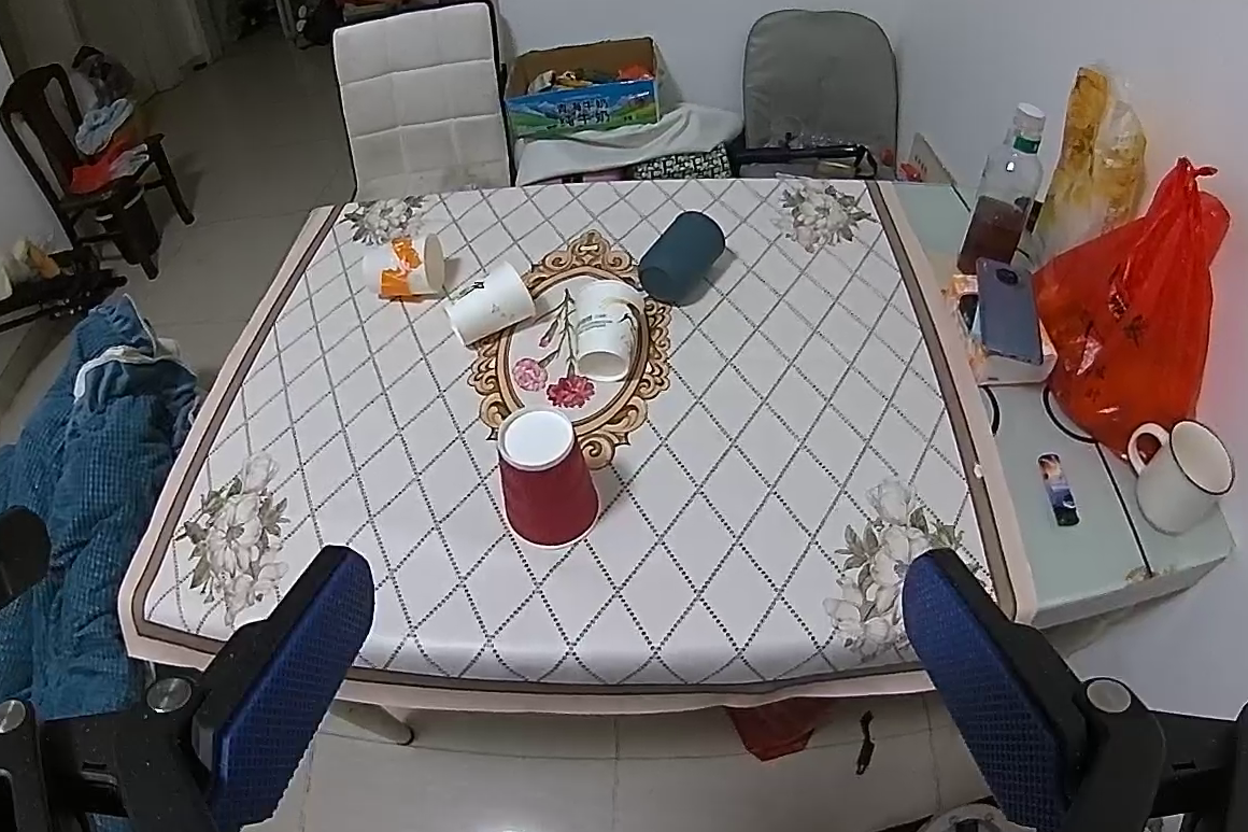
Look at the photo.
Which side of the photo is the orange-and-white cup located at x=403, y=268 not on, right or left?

right

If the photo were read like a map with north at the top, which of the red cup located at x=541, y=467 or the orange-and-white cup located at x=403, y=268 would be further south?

the red cup

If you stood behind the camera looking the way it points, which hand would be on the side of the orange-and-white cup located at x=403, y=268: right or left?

left

